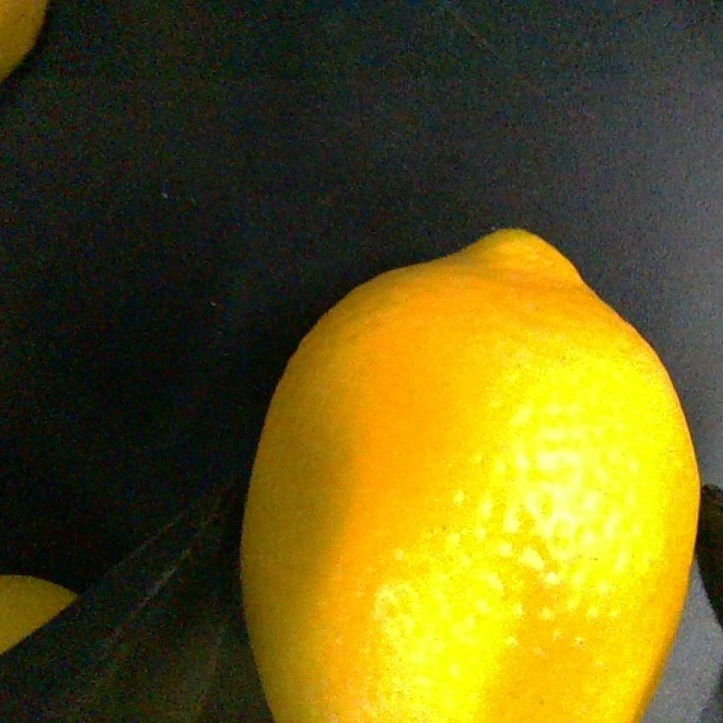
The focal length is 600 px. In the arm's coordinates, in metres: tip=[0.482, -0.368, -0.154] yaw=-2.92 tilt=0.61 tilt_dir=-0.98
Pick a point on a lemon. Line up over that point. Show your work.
Lemon: pixel (478, 451)
Going straight down, the gripper lands at: (466, 503)
Offset right in the image: about 0.007 m
Offset up in the image: about 0.013 m
Image right, in the arm's axes = (cos(yaw), sin(yaw)) = (cos(-2.92), sin(-2.92)) = (-0.976, -0.220)
Image up, in the arm's axes = (-sin(yaw), cos(yaw)) = (0.220, -0.976)
Move = offset right * image right + offset up * image up = 0.007 * (-0.976, -0.220) + 0.013 * (0.220, -0.976) = (-0.004, -0.014) m
Target = tip + move = (0.482, -0.368) + (-0.004, -0.014) = (0.478, -0.382) m
Length of the move = sqrt((-0.004)^2 + (-0.014)^2) = 0.015 m
Lined up before moving (within 0.02 m)? 0.015 < 0.02, so yes
